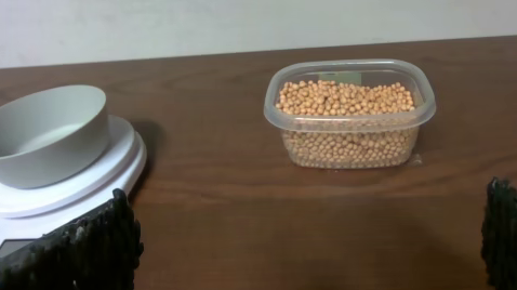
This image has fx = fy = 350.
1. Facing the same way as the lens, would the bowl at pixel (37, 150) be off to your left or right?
Left
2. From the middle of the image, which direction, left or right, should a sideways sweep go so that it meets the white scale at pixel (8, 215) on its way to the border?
Left
